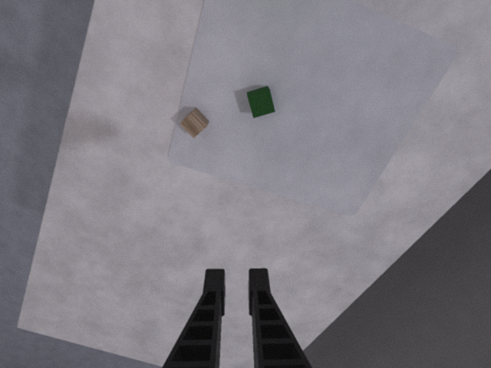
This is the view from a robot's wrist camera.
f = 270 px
To center the gripper on the block at <194, 123>, go left or right?
A. left
B. right
A

What's the left-right separation from the fingertips to the block at <261, 101>?
A. right by 0.03 m
B. left by 0.03 m
A

The spot at <181, 3> — left of the gripper or not?
A. No
B. Yes
B

Say whether the arm needs to shift left or right to align with the spot at <356, 122>.
A. left
B. right
B

the move, not forward, that aims the claw at the spot at <320, 121>?
A. right by 0.12 m, then up by 0.01 m
B. left by 0.12 m, then up by 0.01 m
A

How far does the TCP still need to travel forward to reach the level of the block at <261, 101>?
A. 0.13 m
B. 0.07 m
C. 0.25 m
D. 0.47 m
C

Which way in the onboard image, up or down, gets the tool pointing at the block at <194, 123>?
A. up
B. down
A

